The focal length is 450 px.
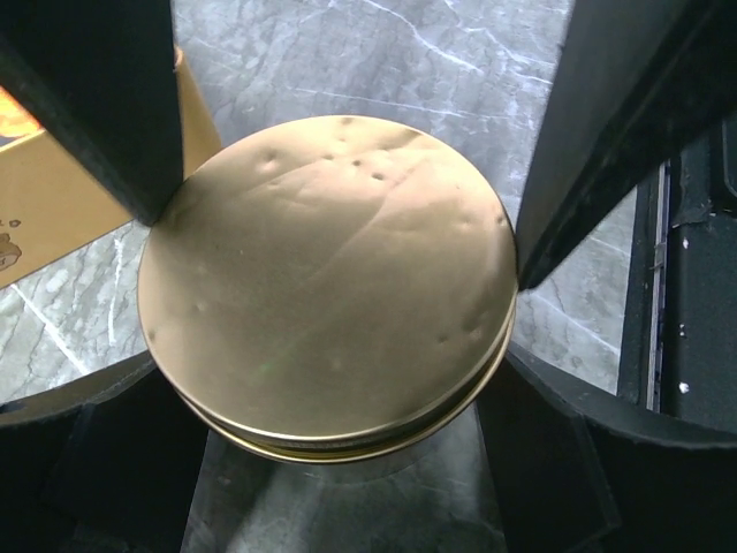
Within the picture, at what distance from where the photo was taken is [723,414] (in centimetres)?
13.8

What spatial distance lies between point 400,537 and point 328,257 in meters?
0.086

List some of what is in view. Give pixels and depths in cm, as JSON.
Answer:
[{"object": "round gold tin", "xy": [328, 282], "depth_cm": 9.0}]

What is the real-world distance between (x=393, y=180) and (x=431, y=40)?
17.3 centimetres

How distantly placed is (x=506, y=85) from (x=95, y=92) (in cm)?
19.1

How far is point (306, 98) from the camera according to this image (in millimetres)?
219

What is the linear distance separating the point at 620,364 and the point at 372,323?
4.20 inches

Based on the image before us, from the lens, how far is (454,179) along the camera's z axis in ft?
0.337

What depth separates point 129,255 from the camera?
0.584 feet

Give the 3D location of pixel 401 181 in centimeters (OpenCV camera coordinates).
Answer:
(0.8, -2.2, 10.2)

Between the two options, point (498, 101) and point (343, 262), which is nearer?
point (343, 262)

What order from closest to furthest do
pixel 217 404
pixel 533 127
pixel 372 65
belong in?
pixel 217 404 < pixel 533 127 < pixel 372 65

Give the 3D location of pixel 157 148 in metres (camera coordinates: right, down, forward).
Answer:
(-0.045, -0.028, 0.097)

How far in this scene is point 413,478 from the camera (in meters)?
0.134

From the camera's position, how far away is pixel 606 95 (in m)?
0.060

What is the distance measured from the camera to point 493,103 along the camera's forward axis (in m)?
0.212

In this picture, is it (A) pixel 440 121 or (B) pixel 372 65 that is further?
(B) pixel 372 65

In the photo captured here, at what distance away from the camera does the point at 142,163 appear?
0.304 ft
